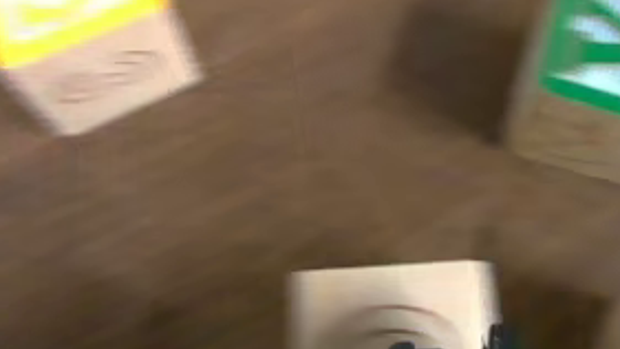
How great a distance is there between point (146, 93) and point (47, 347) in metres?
0.05

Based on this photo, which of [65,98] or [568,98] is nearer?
[568,98]

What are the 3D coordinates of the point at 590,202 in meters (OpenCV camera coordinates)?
(0.059, 0.006, 0.145)

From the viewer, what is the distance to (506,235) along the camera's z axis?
0.474ft

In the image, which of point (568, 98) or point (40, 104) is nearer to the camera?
point (568, 98)

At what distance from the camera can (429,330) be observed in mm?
109

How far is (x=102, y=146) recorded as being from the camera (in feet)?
0.52

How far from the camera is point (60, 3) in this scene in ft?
0.44

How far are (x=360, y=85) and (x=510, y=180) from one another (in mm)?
39

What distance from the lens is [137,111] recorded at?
0.530 feet

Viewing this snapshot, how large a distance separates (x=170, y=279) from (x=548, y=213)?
0.253 ft

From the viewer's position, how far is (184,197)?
0.15 meters

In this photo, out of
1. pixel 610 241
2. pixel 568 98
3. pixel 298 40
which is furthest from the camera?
pixel 298 40

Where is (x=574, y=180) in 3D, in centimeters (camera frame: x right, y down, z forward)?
(5.6, 0.1, 14.7)

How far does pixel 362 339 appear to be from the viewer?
0.359ft

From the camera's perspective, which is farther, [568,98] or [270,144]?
[270,144]

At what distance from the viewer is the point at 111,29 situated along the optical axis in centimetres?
13.4

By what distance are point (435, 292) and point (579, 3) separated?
0.200 feet

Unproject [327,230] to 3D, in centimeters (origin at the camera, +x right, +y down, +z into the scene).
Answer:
(0.4, 1.1, 14.8)

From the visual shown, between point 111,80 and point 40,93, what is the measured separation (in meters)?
0.01

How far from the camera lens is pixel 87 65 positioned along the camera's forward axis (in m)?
0.14

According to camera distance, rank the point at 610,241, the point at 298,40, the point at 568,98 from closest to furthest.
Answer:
the point at 568,98, the point at 610,241, the point at 298,40
